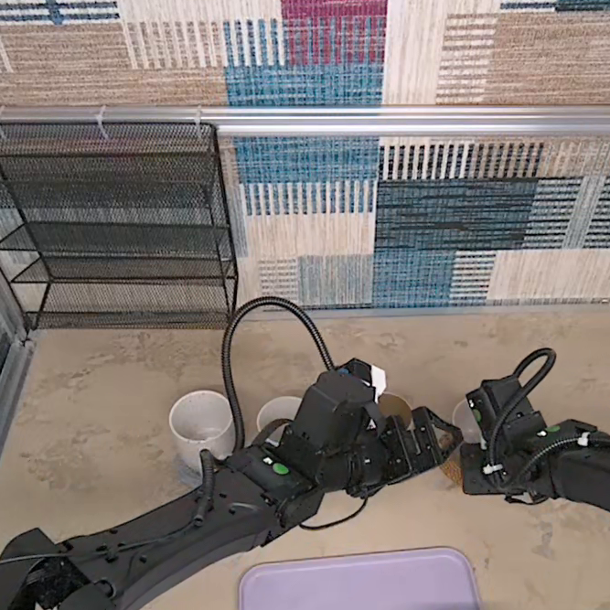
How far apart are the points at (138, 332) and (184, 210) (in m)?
0.237
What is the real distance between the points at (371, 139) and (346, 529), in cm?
58.0
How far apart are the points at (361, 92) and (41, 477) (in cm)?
72.0
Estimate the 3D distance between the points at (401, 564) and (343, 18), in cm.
71.0
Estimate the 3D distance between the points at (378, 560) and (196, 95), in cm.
67.9
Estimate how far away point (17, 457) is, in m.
1.055
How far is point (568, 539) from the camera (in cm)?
96.3
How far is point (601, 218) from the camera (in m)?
1.128
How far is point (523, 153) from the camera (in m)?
1.035
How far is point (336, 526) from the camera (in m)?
0.738
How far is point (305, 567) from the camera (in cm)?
93.7
